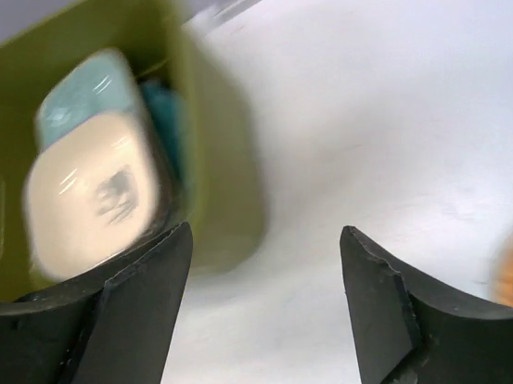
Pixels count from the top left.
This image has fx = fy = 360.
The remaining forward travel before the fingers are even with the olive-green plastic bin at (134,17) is 27.2 centimeters.
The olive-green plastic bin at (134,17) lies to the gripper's left.
